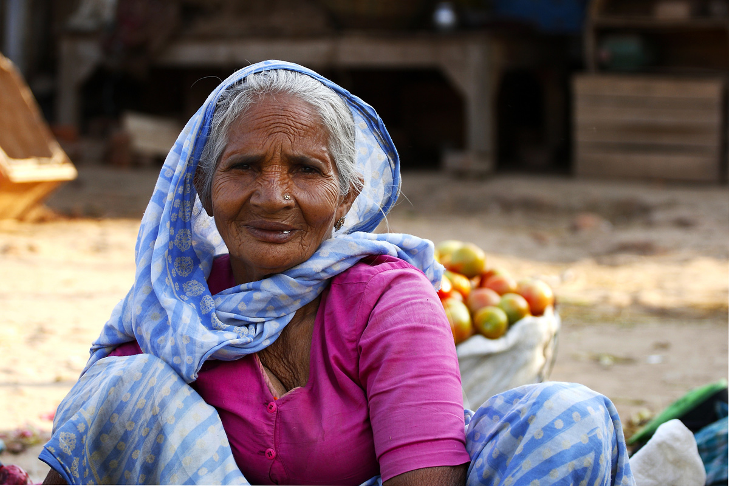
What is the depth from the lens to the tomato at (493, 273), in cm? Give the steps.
Edge pixels: (479, 286), (511, 277)
Actual size parallel to the image plane ≈ 14.6 cm
Size in pixels = √((511 - 479)² + (286 - 277)²) = 33 px
Focal length ≈ 750 px
Depth = focal length · actual size / size in pixels = 750 · 14.6 / 33 = 331.8 cm
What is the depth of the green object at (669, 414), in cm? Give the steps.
Edge pixels: (626, 443), (723, 379)
Actual size parallel to the image plane ≈ 38.0 cm
Size in pixels = √((723 - 626)² + (443 - 379)²) = 116 px
Depth = focal length · actual size / size in pixels = 750 · 38.0 / 116 = 245.7 cm
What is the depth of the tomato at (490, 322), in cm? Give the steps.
Edge pixels: (473, 322), (508, 322)
Actual size parallel to the image plane ≈ 13.4 cm
Size in pixels = 508 - 473 = 35 px
Depth = focal length · actual size / size in pixels = 750 · 13.4 / 35 = 287.1 cm
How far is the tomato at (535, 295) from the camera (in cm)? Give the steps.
Edge pixels: (520, 280), (542, 314)
Actual size parallel to the image plane ≈ 16.3 cm
Size in pixels = √((542 - 520)² + (314 - 280)²) = 40 px
Depth = focal length · actual size / size in pixels = 750 · 16.3 / 40 = 305.6 cm
